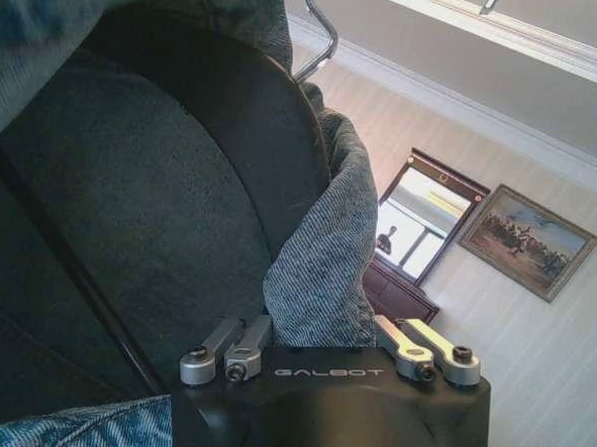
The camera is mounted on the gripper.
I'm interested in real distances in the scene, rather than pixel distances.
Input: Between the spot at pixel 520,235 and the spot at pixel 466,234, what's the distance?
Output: ~0.404 m.
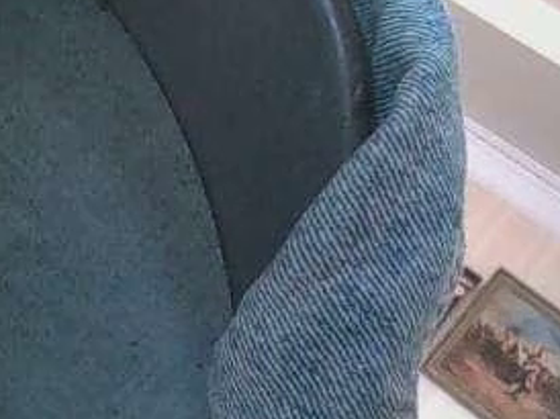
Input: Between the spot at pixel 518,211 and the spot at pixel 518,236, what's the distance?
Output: ~0.120 m.
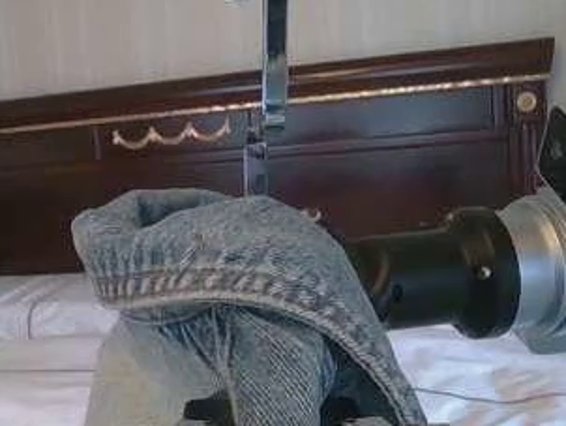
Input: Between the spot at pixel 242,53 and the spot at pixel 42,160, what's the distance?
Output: ~0.661 m.
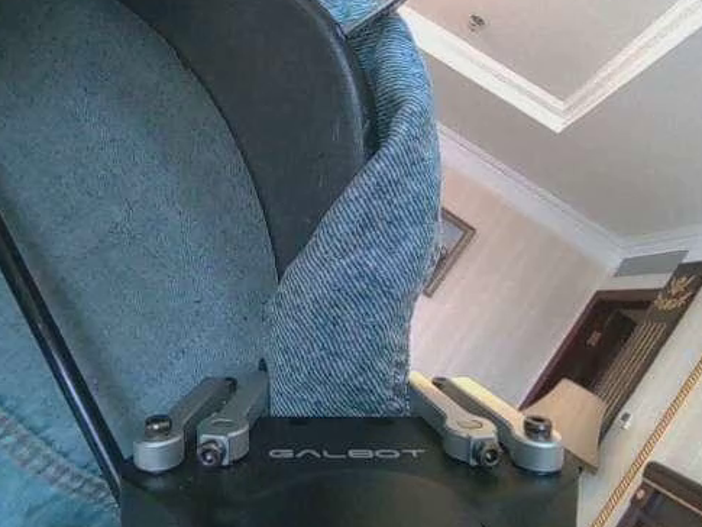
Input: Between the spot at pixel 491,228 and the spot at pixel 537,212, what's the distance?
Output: ~0.370 m.
